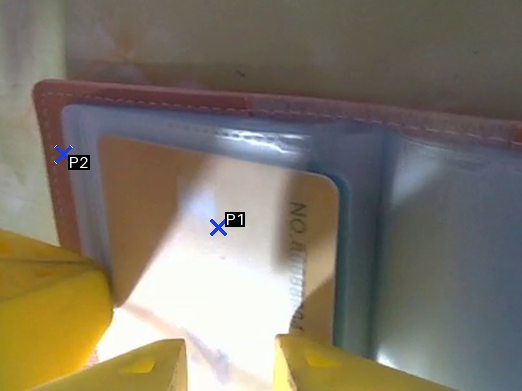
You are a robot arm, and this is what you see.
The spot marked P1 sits twenty-five millimetres from the gripper's fingertips.
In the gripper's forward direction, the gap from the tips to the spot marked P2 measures forty-six millimetres.
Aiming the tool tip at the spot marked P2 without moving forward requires forty-one millimetres to the left and twenty-one millimetres up.
